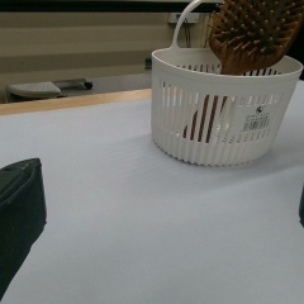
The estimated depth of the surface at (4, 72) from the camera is 126 cm.
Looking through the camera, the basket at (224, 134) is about 27 cm away.
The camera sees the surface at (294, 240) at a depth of 22 cm.
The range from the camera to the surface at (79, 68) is 141 cm.
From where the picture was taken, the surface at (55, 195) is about 24 cm away.
